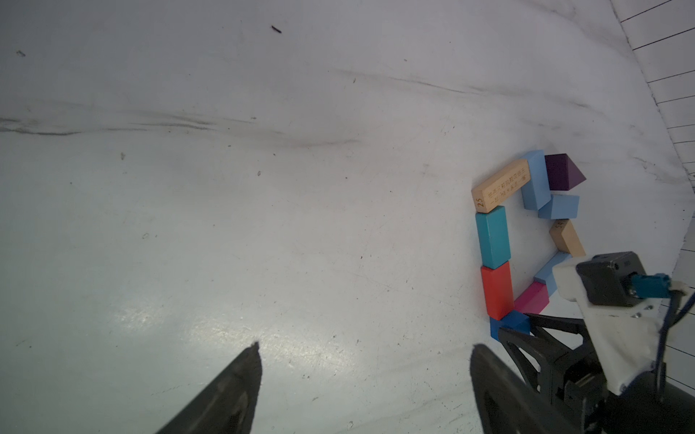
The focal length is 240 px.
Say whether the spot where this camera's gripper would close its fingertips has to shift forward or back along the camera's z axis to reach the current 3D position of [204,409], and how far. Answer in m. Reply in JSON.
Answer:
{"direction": "back", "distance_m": 0.029}

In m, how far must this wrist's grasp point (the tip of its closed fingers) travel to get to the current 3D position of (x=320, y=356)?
0.13

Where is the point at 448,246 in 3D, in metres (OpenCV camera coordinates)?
(0.099, 0.030, 0.258)

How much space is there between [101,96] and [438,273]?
283 mm

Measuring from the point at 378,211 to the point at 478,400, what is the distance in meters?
0.15

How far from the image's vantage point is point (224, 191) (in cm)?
16.4

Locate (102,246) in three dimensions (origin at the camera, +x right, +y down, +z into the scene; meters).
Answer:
(-0.146, 0.016, 0.141)

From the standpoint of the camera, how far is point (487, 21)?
0.794ft

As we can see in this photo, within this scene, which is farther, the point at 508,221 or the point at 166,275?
the point at 508,221

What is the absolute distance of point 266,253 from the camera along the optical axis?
180mm

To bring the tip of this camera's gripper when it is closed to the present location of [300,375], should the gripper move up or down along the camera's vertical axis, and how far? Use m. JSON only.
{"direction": "down", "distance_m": 0.075}

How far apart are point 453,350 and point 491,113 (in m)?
0.25

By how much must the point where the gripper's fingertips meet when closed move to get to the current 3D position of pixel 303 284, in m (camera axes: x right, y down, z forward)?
(-0.041, 0.001, 0.100)

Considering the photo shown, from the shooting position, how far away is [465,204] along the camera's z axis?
260 mm

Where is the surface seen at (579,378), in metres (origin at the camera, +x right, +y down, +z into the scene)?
(0.180, 0.122, 0.195)

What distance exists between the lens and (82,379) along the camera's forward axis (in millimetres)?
145

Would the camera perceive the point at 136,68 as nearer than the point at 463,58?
Yes

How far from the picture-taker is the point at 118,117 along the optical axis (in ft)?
0.45

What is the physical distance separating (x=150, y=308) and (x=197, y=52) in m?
0.15

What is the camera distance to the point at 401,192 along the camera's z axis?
22.4cm

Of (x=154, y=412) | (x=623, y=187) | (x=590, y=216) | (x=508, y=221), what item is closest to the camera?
(x=154, y=412)

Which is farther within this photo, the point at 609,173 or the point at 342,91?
the point at 609,173

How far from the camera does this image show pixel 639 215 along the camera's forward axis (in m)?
0.45

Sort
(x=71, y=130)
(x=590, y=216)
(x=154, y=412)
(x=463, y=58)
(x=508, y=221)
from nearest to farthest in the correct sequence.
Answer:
(x=71, y=130) → (x=154, y=412) → (x=463, y=58) → (x=508, y=221) → (x=590, y=216)

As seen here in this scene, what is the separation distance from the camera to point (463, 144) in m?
0.25

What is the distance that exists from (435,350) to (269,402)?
0.569 feet

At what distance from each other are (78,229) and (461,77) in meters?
0.31
